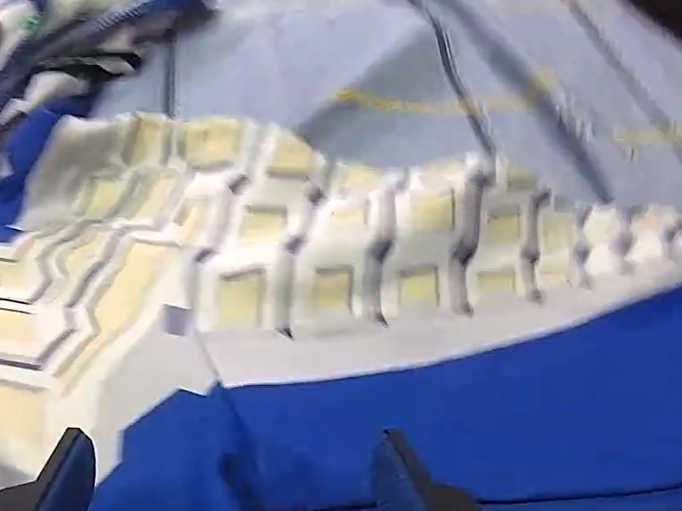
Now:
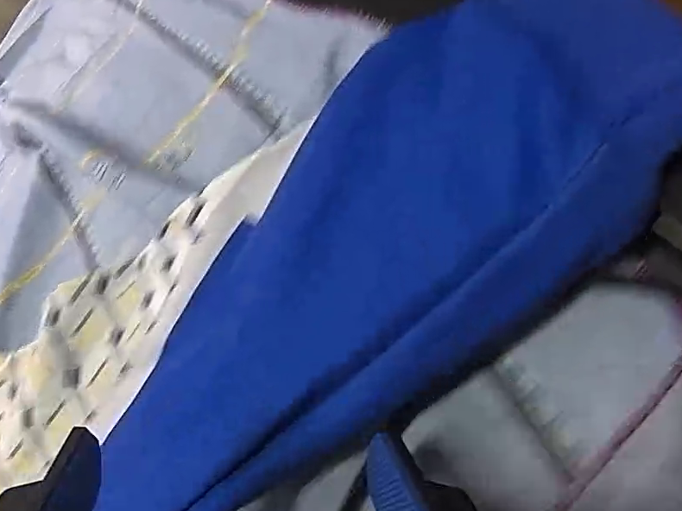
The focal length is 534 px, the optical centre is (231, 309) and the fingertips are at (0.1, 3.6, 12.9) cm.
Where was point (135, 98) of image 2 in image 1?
[564, 65]
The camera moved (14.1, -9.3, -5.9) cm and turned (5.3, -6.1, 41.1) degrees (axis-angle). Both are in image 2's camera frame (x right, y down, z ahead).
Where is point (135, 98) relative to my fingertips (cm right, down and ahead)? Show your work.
Same point in image 1: (564, 65)
Lens distortion: too large to triangulate
Depth ≈ 29.8 cm
Right of the camera ≈ -5.7 cm
Down from the camera ≈ -12.6 cm
Offset = (right, down, depth) − fingertips = (-5.7, -12.6, 29.8) − (0.1, 3.6, 12.9) = (-5.8, -16.2, 16.9) cm
Between the fingers? no
